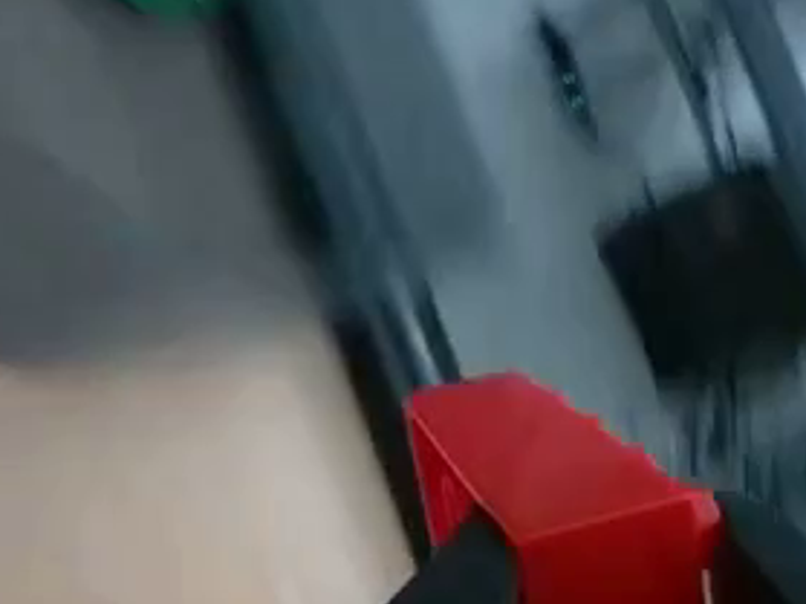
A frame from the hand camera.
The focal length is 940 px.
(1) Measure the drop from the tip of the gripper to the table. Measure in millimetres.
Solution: 163 millimeters
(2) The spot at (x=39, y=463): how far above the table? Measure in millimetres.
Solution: 0 millimeters
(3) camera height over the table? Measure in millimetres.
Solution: 223 millimeters
